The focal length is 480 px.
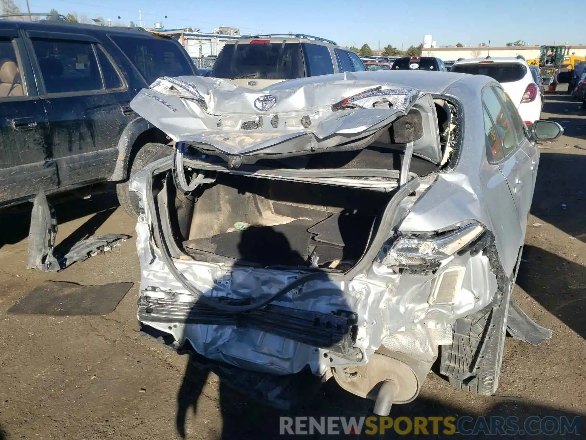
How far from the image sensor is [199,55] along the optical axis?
24104mm

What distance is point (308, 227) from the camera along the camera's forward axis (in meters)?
3.83

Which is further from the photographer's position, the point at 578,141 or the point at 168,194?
the point at 578,141

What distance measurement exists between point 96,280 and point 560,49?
1358 inches

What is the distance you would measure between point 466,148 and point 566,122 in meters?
13.8

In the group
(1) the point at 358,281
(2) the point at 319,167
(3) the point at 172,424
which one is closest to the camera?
(1) the point at 358,281

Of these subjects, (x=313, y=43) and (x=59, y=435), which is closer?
(x=59, y=435)

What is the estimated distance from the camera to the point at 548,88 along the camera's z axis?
2408 centimetres

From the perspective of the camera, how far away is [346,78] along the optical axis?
2.84 metres

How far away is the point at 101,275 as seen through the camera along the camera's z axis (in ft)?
15.2

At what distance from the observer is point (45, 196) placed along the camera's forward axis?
14.9 feet

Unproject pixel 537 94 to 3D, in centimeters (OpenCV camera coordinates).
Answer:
(456, -234, 891)

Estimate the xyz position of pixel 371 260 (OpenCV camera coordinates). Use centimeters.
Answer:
(37, 19, 225)

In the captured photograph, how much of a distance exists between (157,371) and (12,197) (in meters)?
2.29

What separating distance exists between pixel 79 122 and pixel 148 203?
2504 millimetres

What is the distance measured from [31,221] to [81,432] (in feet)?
8.28

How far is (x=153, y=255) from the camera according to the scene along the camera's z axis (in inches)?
109

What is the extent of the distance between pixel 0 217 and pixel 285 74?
14.6 ft

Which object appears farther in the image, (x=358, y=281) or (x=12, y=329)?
(x=12, y=329)

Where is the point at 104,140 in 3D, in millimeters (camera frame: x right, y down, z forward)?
(-1984, -841, 4997)

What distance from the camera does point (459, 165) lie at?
2.47m

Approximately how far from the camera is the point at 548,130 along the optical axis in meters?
3.89

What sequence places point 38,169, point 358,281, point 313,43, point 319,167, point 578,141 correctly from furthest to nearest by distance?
point 578,141 → point 313,43 → point 38,169 → point 319,167 → point 358,281
